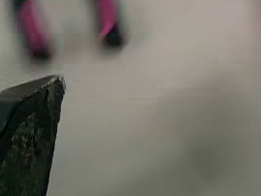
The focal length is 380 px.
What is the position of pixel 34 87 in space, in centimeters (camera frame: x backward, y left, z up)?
(-8.9, 2.2, 0.3)

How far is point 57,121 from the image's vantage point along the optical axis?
0.101m

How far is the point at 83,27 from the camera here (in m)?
0.182

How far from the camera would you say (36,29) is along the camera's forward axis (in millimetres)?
171

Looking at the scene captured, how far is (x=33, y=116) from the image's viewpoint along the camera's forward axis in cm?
8.3

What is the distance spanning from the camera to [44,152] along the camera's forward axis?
8.9 cm

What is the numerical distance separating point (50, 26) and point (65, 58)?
22 millimetres

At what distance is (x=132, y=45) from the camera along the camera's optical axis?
179 millimetres

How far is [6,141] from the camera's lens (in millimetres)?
69

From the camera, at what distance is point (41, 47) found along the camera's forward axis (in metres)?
0.166

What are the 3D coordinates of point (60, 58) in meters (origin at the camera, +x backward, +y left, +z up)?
(-0.170, 0.030, 0.017)

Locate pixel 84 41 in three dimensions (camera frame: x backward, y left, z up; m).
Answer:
(-0.177, 0.021, 0.026)

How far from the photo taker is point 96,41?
0.178 meters
